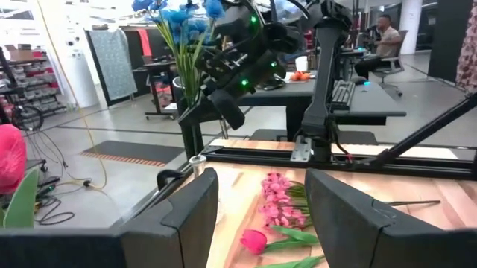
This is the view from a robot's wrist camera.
When pixel columns are numbered from the left, which object has the smaller column index, the red flower near x=254, y=238 or the long leaf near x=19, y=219?
=> The long leaf.
If the red flower near x=254, y=238 is tapped gently on its left side as the camera sees it, so it shifts a bit, are the long leaf and the red flower near x=254, y=238 closer together or further apart afterwards?
=> Further apart.
